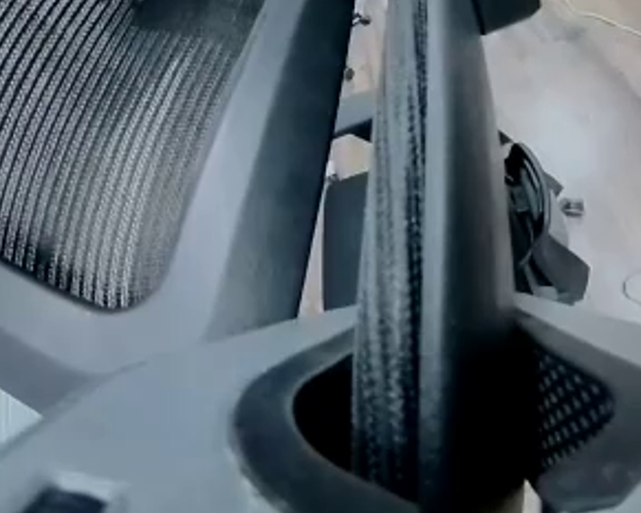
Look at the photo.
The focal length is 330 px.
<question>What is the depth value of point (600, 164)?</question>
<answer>Roughly 73.5 centimeters.</answer>
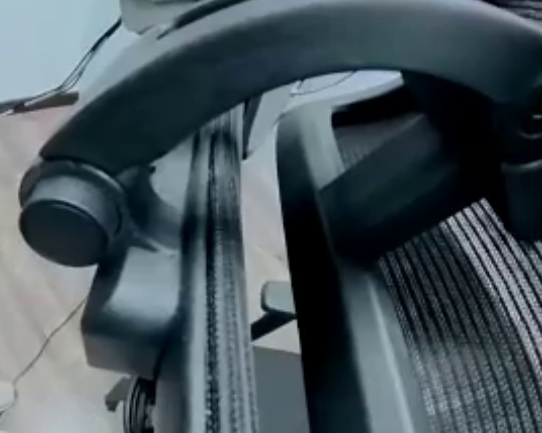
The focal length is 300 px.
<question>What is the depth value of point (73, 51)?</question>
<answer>Roughly 151.3 centimeters.</answer>
